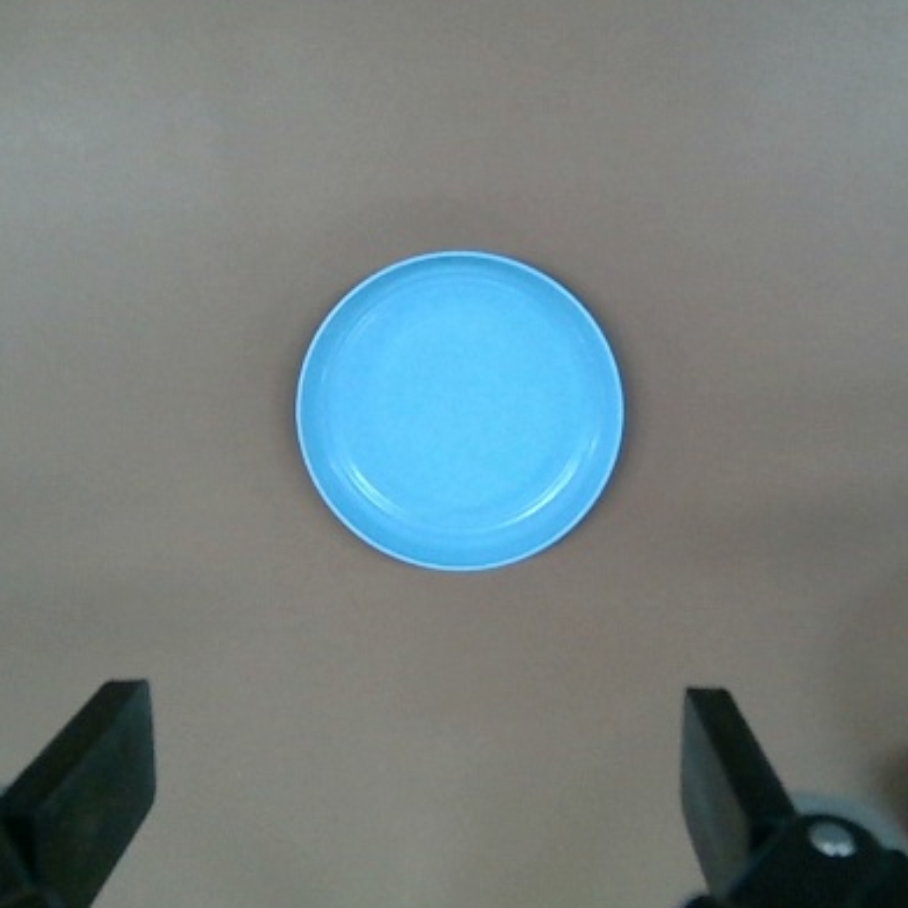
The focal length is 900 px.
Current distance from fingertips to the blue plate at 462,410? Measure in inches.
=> About 15.7 in straight-line.
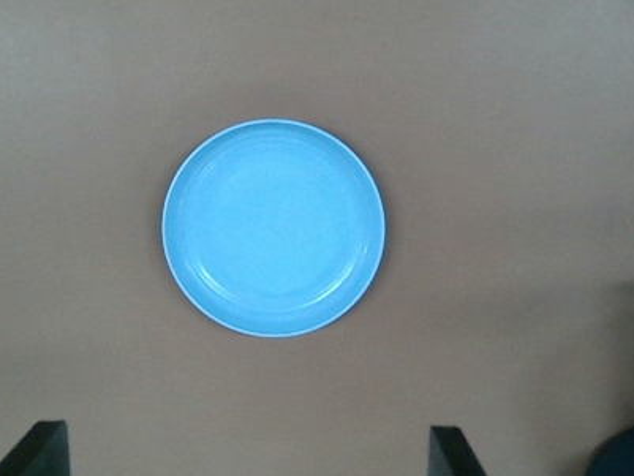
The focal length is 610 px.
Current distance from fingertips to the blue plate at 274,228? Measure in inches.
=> About 15.6 in straight-line.
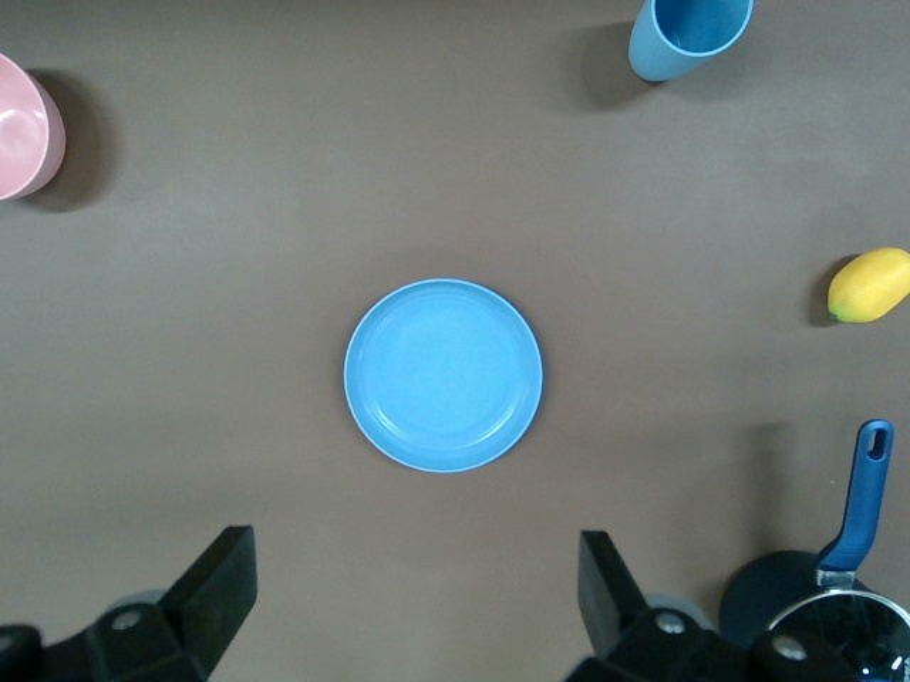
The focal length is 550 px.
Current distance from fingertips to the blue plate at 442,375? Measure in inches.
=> About 15.8 in straight-line.
